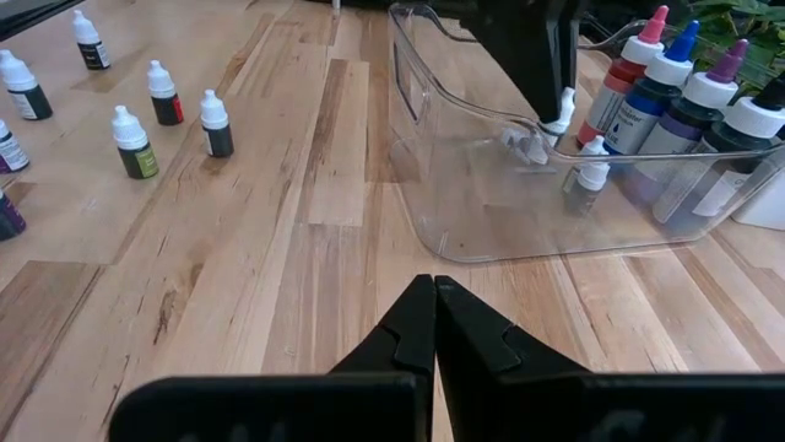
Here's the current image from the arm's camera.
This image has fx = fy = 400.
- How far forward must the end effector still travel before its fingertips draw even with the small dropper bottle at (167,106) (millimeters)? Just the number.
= 231
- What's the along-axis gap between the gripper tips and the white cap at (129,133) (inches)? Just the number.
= 6.3
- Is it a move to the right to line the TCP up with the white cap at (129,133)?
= Nope
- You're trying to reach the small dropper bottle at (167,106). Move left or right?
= left
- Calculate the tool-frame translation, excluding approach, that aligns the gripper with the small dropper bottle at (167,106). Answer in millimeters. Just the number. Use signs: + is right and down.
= -186, -31
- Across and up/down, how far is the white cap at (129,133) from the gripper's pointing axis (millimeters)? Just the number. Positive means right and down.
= -176, -20
